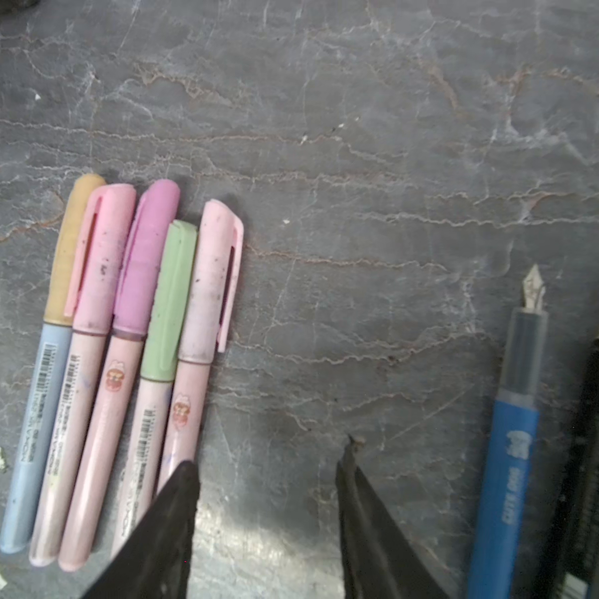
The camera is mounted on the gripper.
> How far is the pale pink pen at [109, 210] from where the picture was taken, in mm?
Its depth is about 135 millimetres.
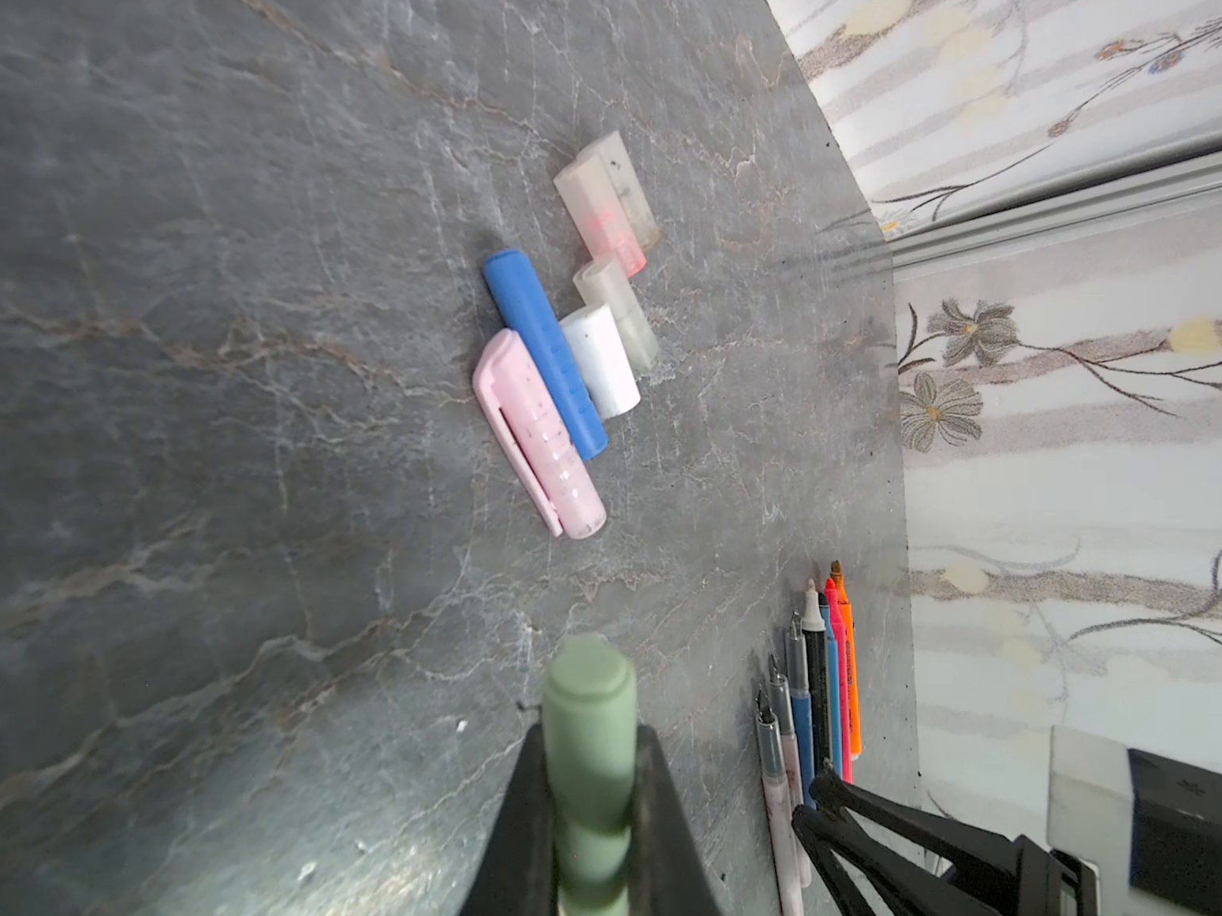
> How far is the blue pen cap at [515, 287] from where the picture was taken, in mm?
Its depth is about 134 millimetres.
